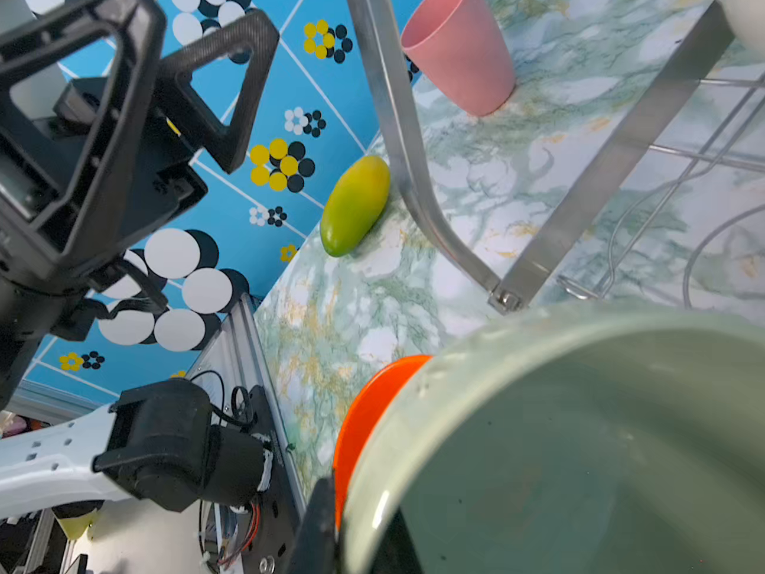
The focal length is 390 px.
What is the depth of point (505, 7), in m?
0.480
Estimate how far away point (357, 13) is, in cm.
14.5
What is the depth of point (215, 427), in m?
0.384
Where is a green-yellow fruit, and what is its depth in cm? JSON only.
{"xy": [360, 194], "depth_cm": 44.7}
